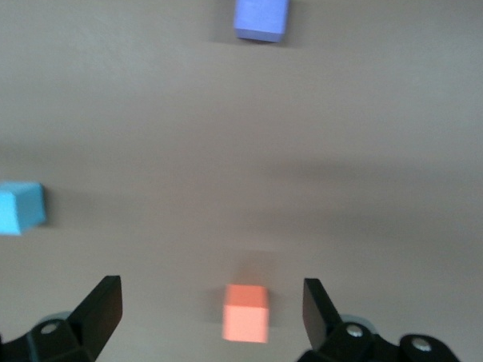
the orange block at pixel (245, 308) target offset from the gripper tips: 2.8cm right, then 18.6cm down, then 29.2cm forward
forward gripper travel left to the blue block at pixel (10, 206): 28.0cm
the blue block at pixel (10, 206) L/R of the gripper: Left
